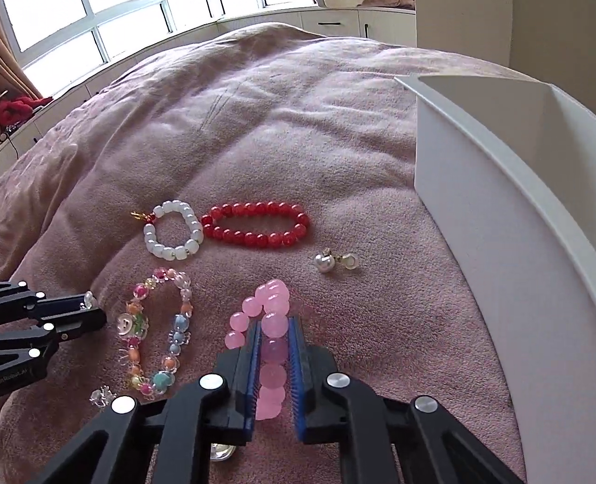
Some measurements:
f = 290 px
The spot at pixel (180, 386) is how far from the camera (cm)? 14.2 cm
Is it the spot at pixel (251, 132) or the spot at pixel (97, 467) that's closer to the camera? the spot at pixel (97, 467)
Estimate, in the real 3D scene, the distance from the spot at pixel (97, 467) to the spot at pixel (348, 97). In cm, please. 39.0 cm
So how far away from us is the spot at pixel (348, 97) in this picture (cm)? 32.8 cm
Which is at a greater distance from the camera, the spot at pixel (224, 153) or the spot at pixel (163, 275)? the spot at pixel (224, 153)
